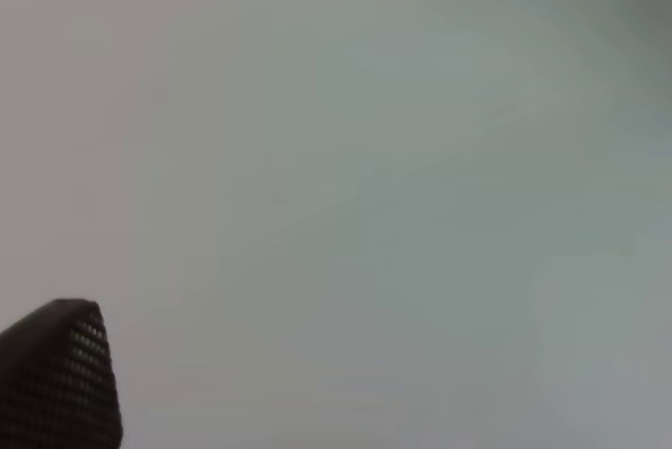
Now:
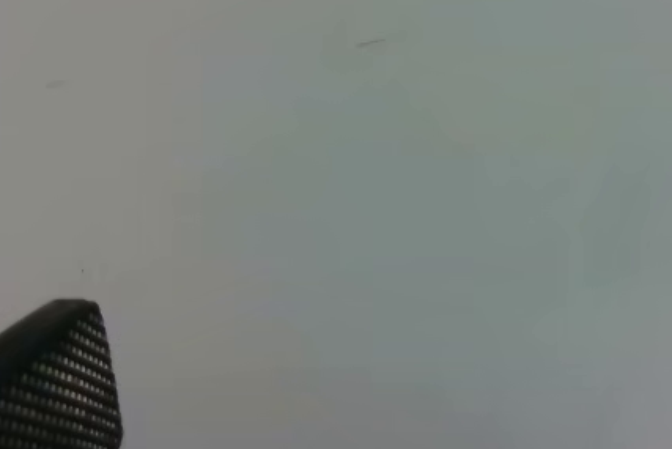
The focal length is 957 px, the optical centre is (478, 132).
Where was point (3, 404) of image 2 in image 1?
on the gripper
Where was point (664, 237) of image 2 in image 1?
[492, 221]
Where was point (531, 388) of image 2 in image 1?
[393, 401]
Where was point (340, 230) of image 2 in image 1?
[166, 295]
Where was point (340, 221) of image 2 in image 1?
[164, 286]
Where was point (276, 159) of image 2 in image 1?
[81, 239]
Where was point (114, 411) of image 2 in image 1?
on the gripper
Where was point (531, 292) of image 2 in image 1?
[374, 307]
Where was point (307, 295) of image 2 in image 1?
[144, 370]
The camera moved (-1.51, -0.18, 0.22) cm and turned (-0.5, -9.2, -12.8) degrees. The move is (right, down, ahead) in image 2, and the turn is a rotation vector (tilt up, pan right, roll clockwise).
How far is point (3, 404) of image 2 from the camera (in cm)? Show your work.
Same point in image 1: it moves with the camera, so can't triangulate
Estimated depth ≈ 9.5 cm
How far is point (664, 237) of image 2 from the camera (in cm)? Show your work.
Same point in image 1: (492, 221)
Lens distortion: small
Without the rotation = (492, 221) rotated by (0.5, 9.2, 12.8) degrees = (626, 232)
Parallax in x = 626 − 664 = -38 px
Pixels from centre = 626 − 478 = 148 px
Depth = (focal length × move right − pixels from centre × move ahead) / parallax = (957 × (-1.51) − 148 × 0.22) / (-38) = (-1445.07 − 32.56) / (-38) = -1477.63 / (-38) = 38.9 cm
